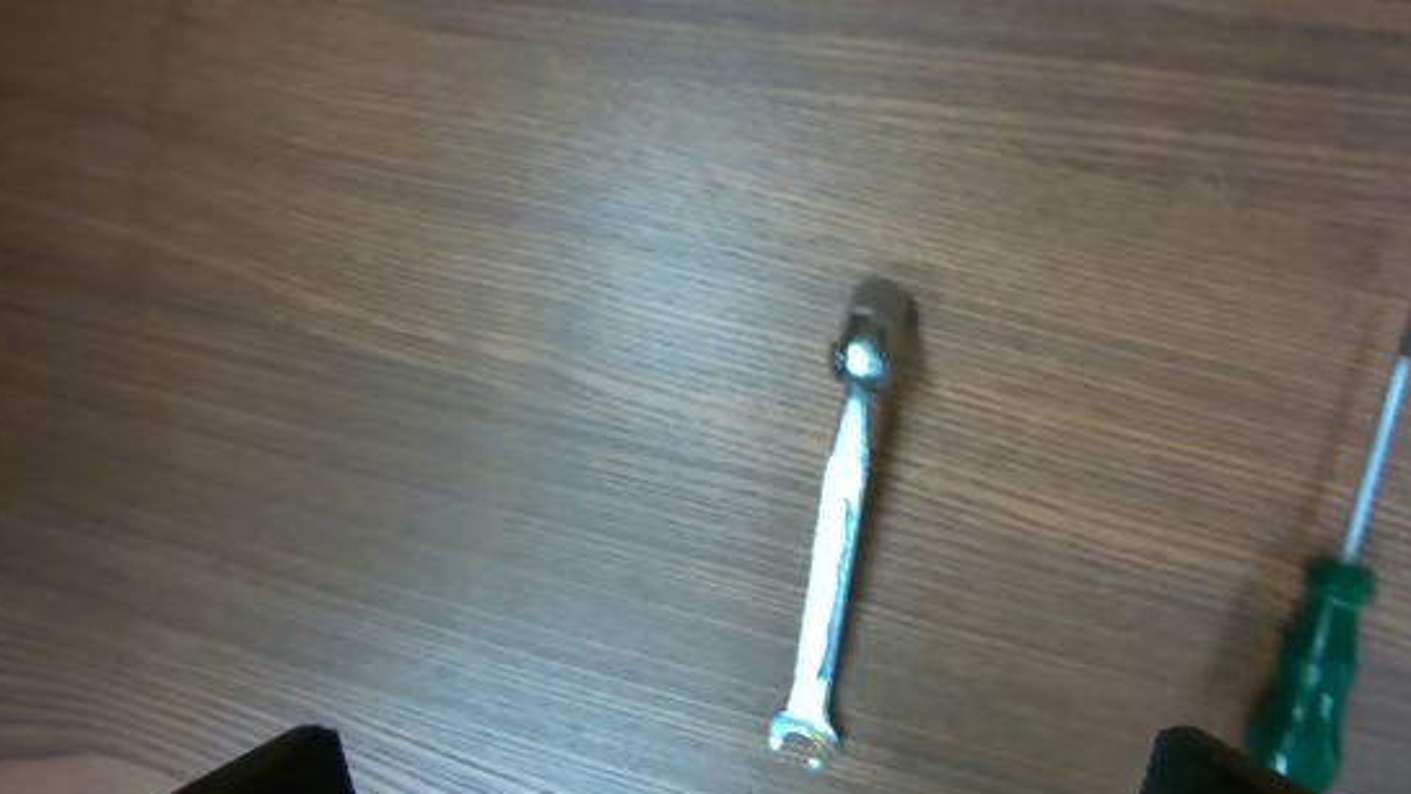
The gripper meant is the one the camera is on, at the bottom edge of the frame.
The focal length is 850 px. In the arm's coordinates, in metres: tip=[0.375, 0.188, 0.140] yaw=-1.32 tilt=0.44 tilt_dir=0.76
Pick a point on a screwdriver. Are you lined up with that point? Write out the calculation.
Screwdriver: at (1290, 730)
Going straight down, the gripper lands at: (866, 548)
Offset right in the image ≈ 0.108 m
Offset up in the image ≈ -0.039 m
Image right, in the arm's axes = (cos(yaw), sin(yaw)) = (cos(-1.32), sin(-1.32)) = (0.248, -0.969)
Image up, in the arm's axes = (-sin(yaw), cos(yaw)) = (0.969, 0.248)
Move = offset right × image right + offset up × image up = 0.108 × (0.248, -0.969) + (-0.039) × (0.969, 0.248) = (-0.011, -0.114) m
Goal = tip + move = (0.375, 0.188) + (-0.011, -0.114) = (0.364, 0.074) m
Distance to move = √((-0.011)² + (-0.114)²) = 0.115 m
Lined up (within 0.02 m)? 0.115 ≥ 0.02, so no
